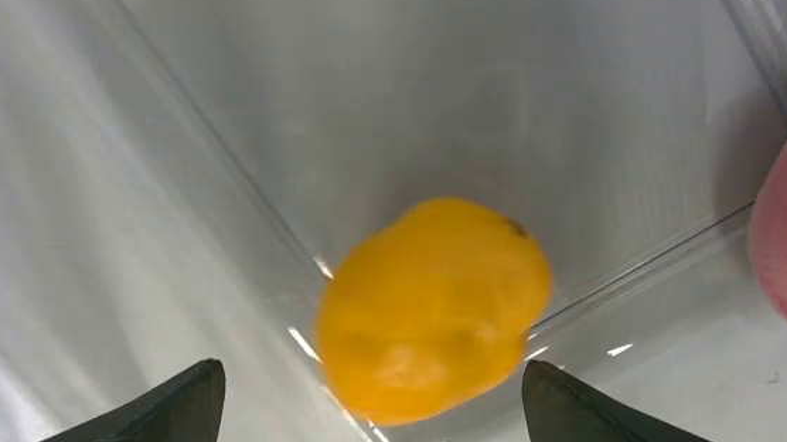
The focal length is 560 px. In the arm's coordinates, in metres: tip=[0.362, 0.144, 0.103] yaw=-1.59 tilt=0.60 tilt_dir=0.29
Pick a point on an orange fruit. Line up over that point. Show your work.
Orange fruit: at (431, 306)
Spot straight below the gripper: (393, 332)
Gap right in the image ≈ 0.012 m
Gap up in the image ≈ 0.009 m
Image right, in the arm's axes = (cos(yaw), sin(yaw)) = (cos(-1.59), sin(-1.59)) = (-0.019, -1.000)
Image up, in the arm's axes = (-sin(yaw), cos(yaw)) = (1.000, -0.019)
Move = gap right · image right + gap up · image up = 0.012 · (-0.019, -1.000) + 0.009 · (1.000, -0.019) = (0.009, -0.012) m
Goal = tip + move = (0.362, 0.144) + (0.009, -0.012) = (0.371, 0.132) m
Length of the move = √(0.009² + (-0.012)²) = 0.015 m
Lined up to begin with (within 0.02 m)? 0.015 < 0.02, so yes
